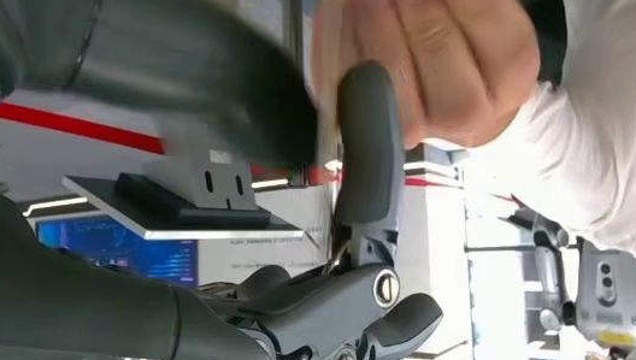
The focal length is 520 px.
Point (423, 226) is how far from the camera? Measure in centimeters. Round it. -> About 536 centimeters.
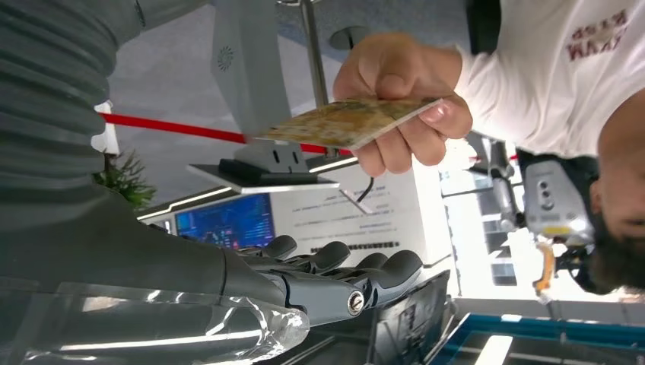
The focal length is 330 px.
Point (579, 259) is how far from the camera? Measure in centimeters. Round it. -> About 139 centimeters.
